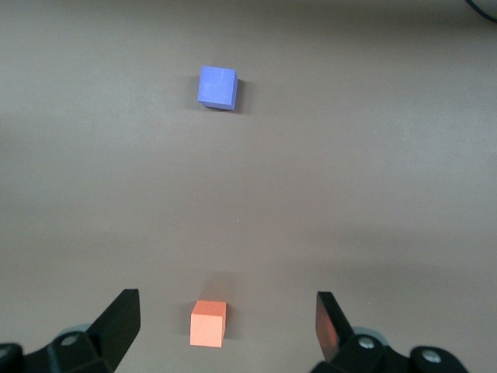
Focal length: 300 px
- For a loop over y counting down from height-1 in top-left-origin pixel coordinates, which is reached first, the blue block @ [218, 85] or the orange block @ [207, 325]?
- the orange block
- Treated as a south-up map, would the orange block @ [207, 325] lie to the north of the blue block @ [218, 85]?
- yes
